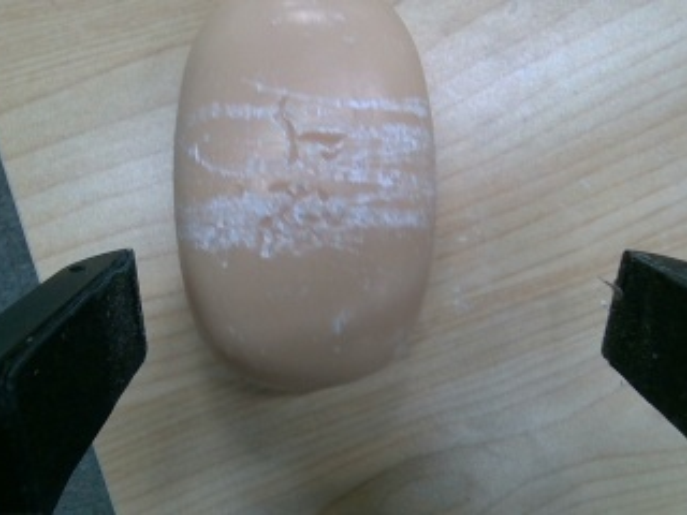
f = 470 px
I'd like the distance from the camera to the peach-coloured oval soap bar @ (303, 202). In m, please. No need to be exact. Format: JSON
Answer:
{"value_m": 0.09}
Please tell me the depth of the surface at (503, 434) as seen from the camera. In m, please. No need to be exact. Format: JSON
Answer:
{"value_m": 0.12}
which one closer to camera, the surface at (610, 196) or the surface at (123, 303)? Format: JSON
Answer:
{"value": "surface at (123, 303)"}
